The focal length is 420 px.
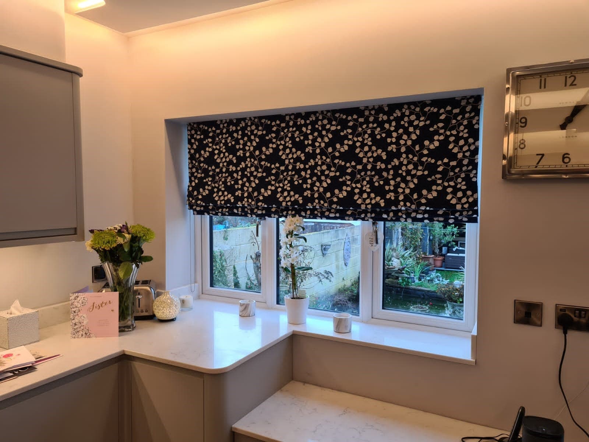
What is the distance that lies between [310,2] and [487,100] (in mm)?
947

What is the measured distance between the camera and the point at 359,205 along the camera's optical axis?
6.67 ft

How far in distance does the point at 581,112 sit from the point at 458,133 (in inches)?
18.1

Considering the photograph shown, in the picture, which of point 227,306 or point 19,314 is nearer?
point 19,314

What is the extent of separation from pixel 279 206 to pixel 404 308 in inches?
33.0

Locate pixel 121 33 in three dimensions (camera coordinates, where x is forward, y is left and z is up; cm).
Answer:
(247, 102, 110)

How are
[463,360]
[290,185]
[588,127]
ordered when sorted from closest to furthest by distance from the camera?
[588,127], [463,360], [290,185]

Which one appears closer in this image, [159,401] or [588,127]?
[588,127]

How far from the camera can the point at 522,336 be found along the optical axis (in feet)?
5.26

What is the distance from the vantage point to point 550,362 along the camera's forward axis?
1.56 meters

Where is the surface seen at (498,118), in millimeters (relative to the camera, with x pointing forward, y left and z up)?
(1597, -773, 389)

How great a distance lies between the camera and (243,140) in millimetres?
2369

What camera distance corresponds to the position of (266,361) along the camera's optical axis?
1.90 m

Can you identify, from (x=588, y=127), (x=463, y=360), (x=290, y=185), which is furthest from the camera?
(x=290, y=185)

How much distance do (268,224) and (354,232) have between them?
21.1 inches

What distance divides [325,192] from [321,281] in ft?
1.75

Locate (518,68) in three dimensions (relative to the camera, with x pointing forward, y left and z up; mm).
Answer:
(1533, -815, 555)

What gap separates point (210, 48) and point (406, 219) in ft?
4.53

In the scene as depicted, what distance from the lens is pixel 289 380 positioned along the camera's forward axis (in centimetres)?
209

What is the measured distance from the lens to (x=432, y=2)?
5.64ft

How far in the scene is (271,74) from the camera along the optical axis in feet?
6.93

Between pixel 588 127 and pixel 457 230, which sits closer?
pixel 588 127

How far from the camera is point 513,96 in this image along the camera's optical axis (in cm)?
154
